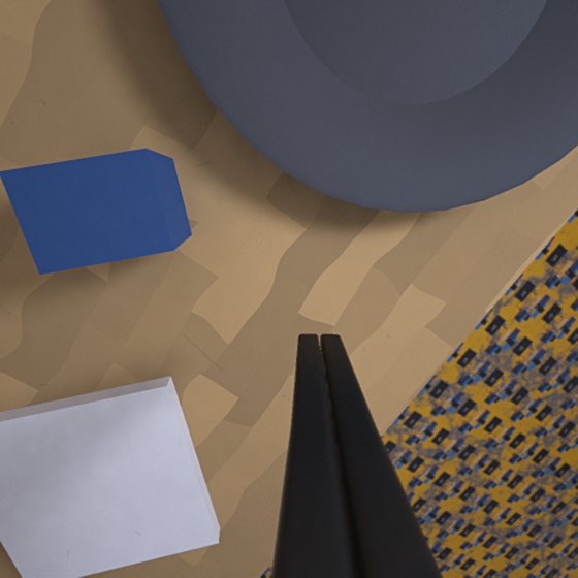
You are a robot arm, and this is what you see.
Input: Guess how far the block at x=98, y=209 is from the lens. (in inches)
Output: 4.3
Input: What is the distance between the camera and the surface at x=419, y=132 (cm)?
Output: 14.6
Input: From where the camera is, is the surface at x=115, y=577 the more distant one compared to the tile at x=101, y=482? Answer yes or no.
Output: Yes.
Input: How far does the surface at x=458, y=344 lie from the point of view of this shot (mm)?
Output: 189
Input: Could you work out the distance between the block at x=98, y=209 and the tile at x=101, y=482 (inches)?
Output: 5.8
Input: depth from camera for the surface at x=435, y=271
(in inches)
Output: 6.9
